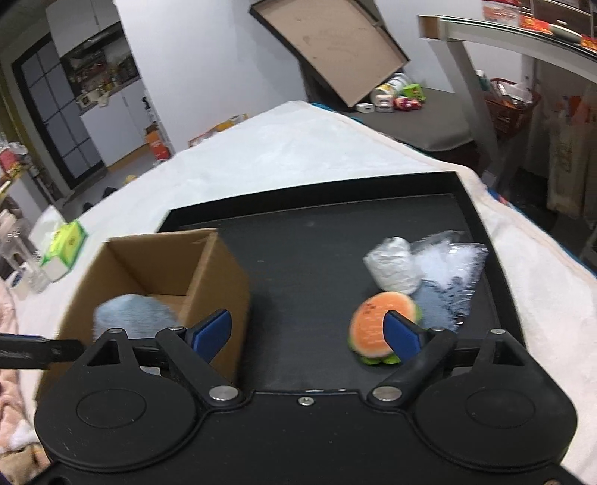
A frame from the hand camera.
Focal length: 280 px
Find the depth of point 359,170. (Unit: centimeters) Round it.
41 centimeters.
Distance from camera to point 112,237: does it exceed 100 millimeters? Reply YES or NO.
YES.
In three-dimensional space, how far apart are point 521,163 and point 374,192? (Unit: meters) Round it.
0.63 meters.
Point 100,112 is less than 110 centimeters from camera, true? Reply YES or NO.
NO.
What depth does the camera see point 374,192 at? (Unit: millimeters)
333 millimeters.
